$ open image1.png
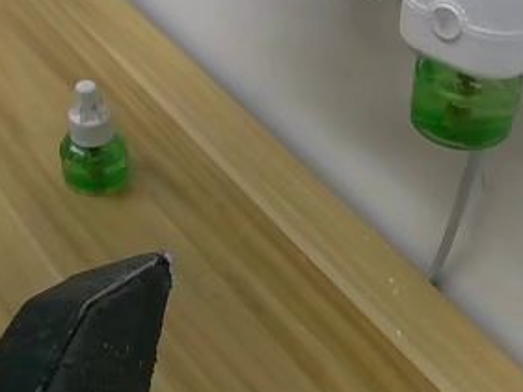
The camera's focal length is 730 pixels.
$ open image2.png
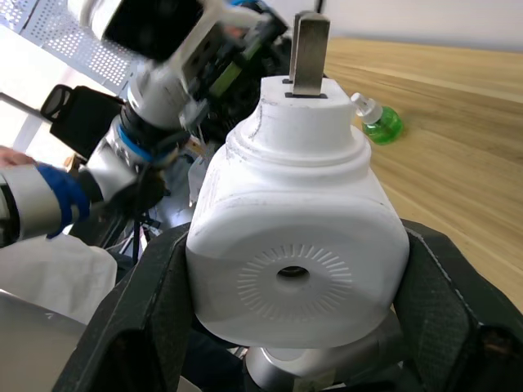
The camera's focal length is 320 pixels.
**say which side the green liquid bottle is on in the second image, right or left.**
Right

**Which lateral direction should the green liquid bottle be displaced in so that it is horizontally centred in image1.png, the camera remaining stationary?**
Right

